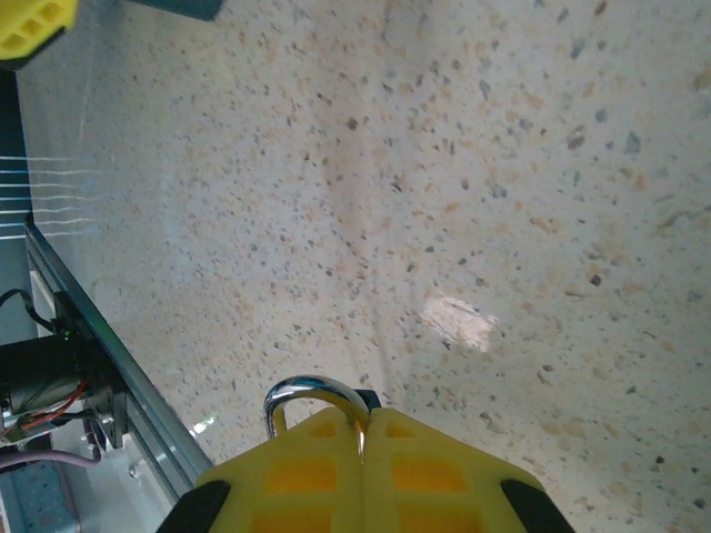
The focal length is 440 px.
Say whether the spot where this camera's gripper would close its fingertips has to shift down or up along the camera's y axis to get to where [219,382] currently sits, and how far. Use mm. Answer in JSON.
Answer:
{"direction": "down", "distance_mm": 21}

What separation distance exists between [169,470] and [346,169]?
27.1cm

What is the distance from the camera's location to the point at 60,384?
378 mm

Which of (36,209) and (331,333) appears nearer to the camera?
(331,333)

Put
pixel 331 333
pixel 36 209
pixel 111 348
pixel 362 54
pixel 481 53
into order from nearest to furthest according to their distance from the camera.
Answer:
pixel 481 53 → pixel 362 54 → pixel 331 333 → pixel 111 348 → pixel 36 209

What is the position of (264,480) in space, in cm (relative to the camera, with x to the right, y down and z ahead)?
(-1.4, 3.2, 6.5)

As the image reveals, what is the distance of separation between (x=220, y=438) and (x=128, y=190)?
6.44 inches

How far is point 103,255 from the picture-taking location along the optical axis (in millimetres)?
340

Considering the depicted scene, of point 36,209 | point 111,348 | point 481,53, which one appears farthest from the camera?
point 36,209

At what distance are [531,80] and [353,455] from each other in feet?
0.261

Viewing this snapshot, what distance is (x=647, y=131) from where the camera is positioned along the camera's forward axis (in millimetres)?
75

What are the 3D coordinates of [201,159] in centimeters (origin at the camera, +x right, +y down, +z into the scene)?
(-7.0, -5.0, 19.6)

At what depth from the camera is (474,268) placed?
0.104 meters

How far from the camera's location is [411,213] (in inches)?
4.52

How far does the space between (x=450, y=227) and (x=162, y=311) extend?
211 mm

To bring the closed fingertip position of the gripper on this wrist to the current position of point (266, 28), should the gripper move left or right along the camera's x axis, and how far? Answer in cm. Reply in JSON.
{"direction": "left", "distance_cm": 3.3}

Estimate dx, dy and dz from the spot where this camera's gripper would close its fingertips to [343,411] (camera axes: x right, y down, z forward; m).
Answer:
(-0.004, -0.007, -0.007)

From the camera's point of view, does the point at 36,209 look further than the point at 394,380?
Yes

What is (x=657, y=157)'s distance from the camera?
0.245 ft

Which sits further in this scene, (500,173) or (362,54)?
(362,54)

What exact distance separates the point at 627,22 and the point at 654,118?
0.017 meters

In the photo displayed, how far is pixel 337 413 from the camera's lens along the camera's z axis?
0.087 m

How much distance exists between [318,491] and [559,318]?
2.36 inches

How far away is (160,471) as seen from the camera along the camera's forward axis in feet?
1.029

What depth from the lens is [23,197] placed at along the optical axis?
1.973 feet

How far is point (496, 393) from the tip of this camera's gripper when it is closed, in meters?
0.034

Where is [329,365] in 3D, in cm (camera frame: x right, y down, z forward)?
(-1.0, 3.3, 15.0)
